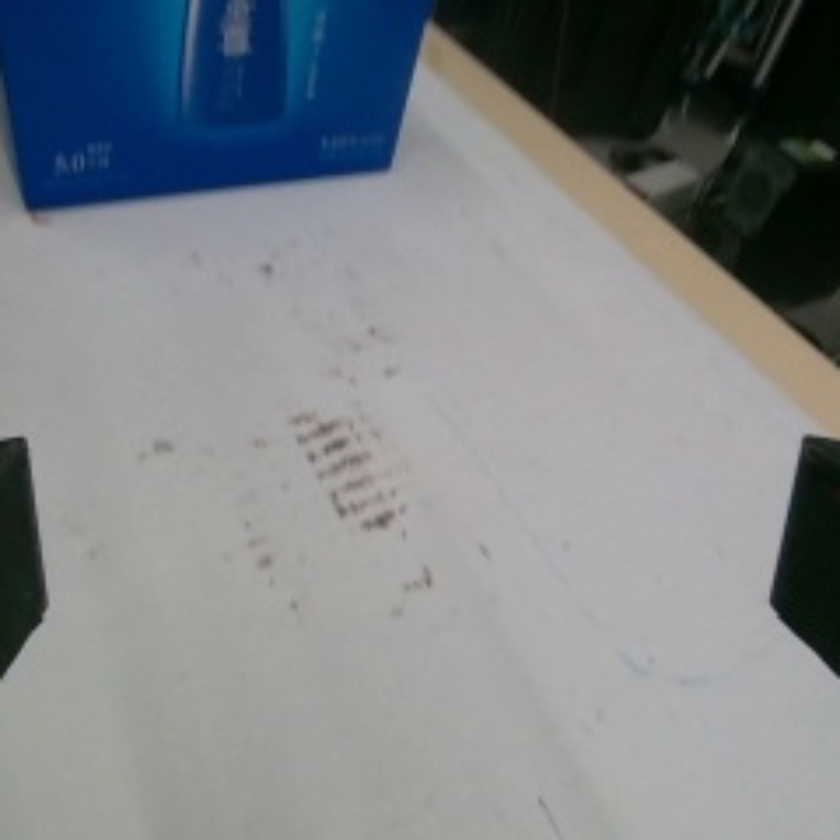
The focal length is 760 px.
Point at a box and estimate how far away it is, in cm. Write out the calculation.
Pixel: (166, 96)
Opposite edges: (1, 105), (404, 105)
Apparent size = 404 - 1 = 403 px
Physical size ~ 24.3 cm
Distance from the camera = focal length * physical size / apparent size = 760 * 24.3 / 403 = 45.8 cm
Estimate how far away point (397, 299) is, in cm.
43.9
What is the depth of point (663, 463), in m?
0.383
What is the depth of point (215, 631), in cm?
28.9
